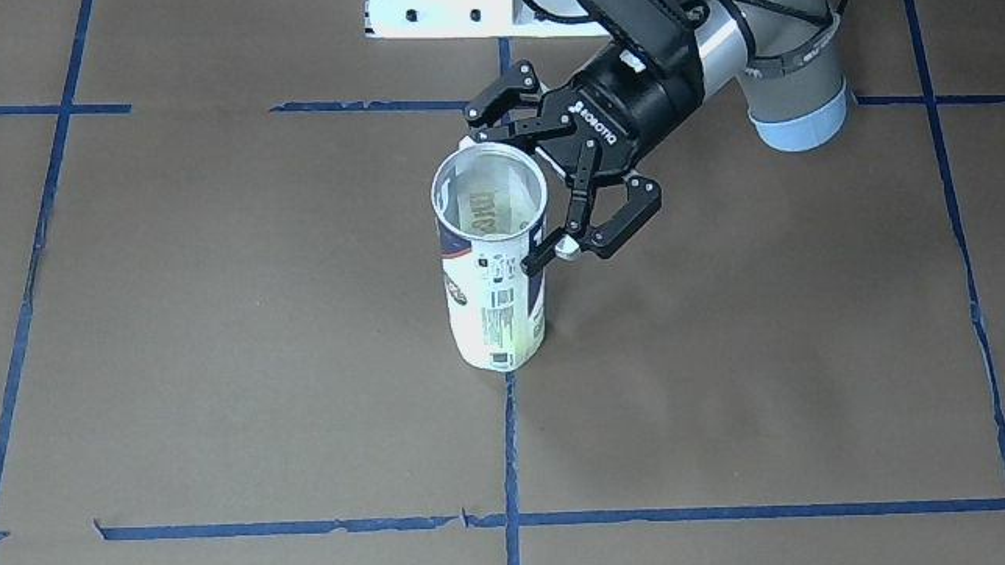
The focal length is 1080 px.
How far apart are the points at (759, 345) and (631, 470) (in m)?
0.159
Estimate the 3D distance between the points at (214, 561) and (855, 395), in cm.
52.4
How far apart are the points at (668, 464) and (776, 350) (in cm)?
14.2
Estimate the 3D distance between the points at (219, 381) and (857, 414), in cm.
52.0
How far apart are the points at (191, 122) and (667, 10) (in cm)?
51.2
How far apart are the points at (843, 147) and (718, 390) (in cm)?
27.9
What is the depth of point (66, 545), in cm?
81.0
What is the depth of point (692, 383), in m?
0.888
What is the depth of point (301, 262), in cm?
92.1
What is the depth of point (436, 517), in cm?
83.3
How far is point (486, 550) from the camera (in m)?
0.822
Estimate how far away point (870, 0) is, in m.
1.068
